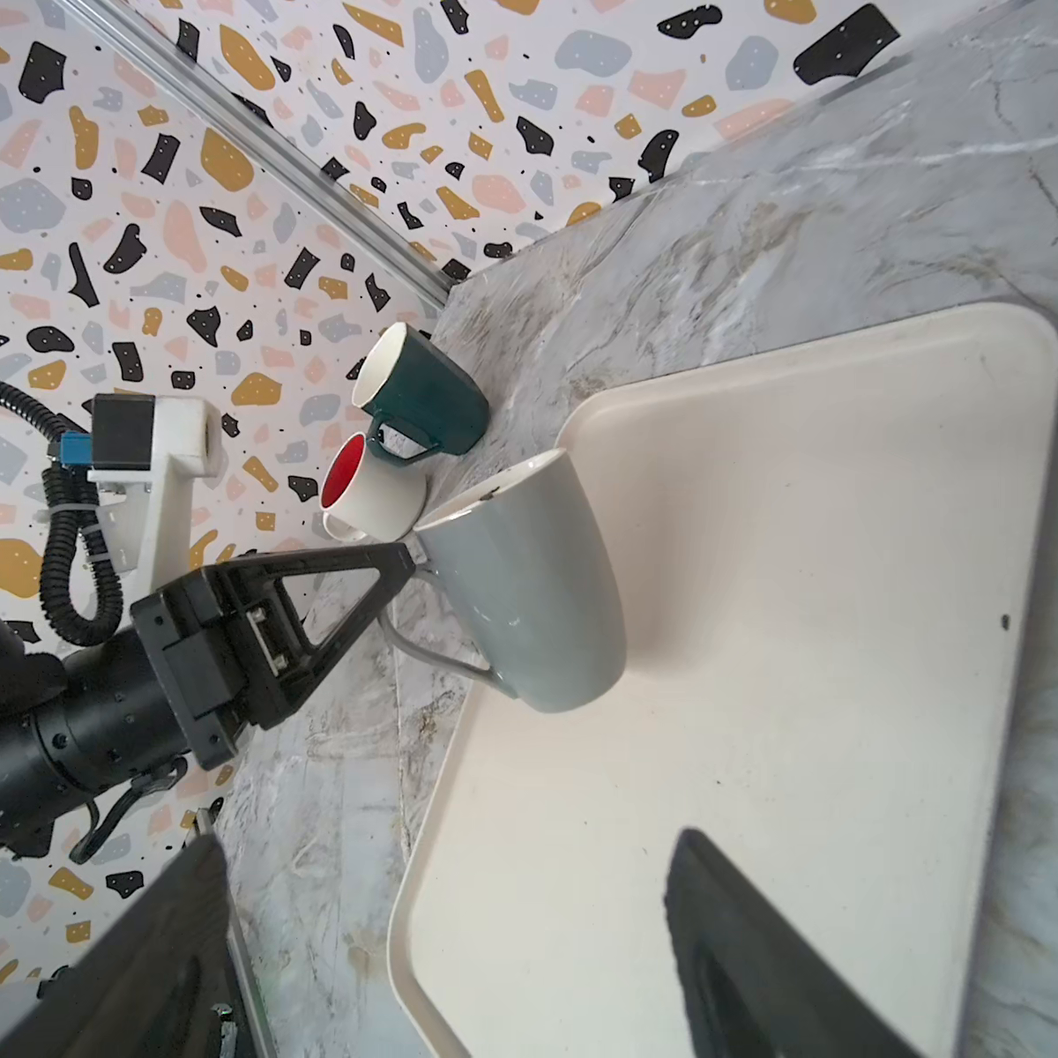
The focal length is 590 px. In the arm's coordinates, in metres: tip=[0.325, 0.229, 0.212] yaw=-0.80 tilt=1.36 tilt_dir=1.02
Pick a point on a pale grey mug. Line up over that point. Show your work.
Pale grey mug: pixel (516, 553)
Going straight down, the gripper lands at: (921, 1016)
Offset right in the image ~ -0.045 m
Offset up in the image ~ 0.140 m
Image right, in the arm's axes = (cos(yaw), sin(yaw)) = (cos(-0.80), sin(-0.80)) = (0.697, -0.717)
Image up, in the arm's axes = (-sin(yaw), cos(yaw)) = (0.717, 0.697)
Move = offset right * image right + offset up * image up = -0.045 * (0.697, -0.717) + 0.140 * (0.717, 0.697) = (0.069, 0.130) m
New position = tip + move = (0.325, 0.229) + (0.069, 0.130) = (0.394, 0.359) m
Length of the move = sqrt(0.069**2 + 0.130**2) = 0.147 m
Lined up to begin with (within 0.02 m)? 0.147 >= 0.02, so no
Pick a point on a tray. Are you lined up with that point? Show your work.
Tray: pixel (815, 487)
Going straight down, the gripper lands at: (921, 1016)
Offset right in the image ~ 0.050 m, after correcting for the viewing angle (in raw pixels, the point is left of the landing spot)
Offset up in the image ~ 0.181 m
Image right, in the arm's axes = (cos(yaw), sin(yaw)) = (cos(-0.80), sin(-0.80)) = (0.697, -0.717)
Image up, in the arm's axes = (-sin(yaw), cos(yaw)) = (0.717, 0.697)
Move = offset right * image right + offset up * image up = 0.050 * (0.697, -0.717) + 0.181 * (0.717, 0.697) = (0.165, 0.090) m
New position = tip + move = (0.325, 0.229) + (0.165, 0.090) = (0.490, 0.319) m
Length of the move = sqrt(0.165**2 + 0.090**2) = 0.188 m
Lined up (within 0.02 m)? 0.188 >= 0.02, so no
